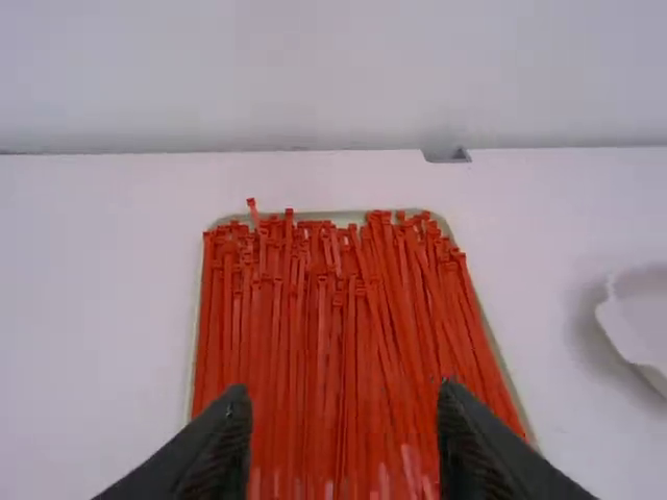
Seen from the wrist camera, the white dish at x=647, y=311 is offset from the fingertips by 31 cm to the right.
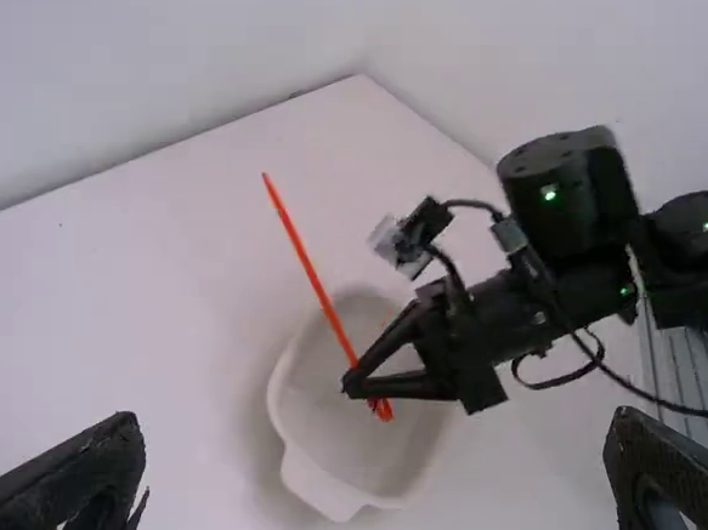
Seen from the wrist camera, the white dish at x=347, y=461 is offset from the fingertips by 2 cm to the left.
